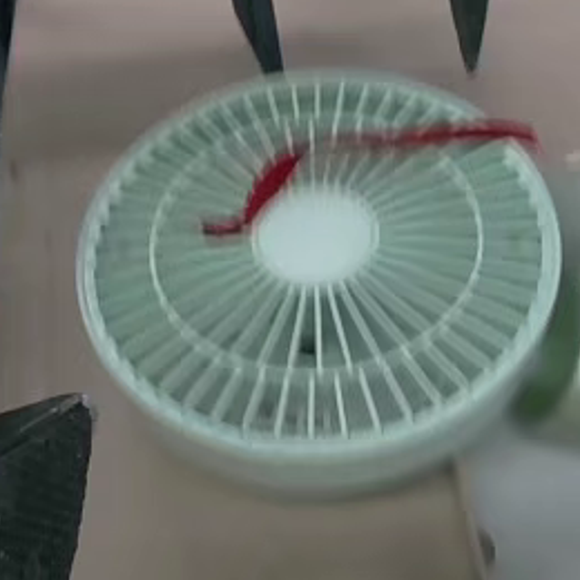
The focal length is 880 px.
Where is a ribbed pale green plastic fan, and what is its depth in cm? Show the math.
Location: (320, 353)
Opposite edges: (79, 284), (556, 284)
Size in pixels = 556 - 79 = 477 px
Real size ≈ 13.4 cm
Depth = focal length × real size / size in pixels = 880 × 13.4 / 477 = 24.7 cm
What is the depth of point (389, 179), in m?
0.273
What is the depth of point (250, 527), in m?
0.276
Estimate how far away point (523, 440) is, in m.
0.296
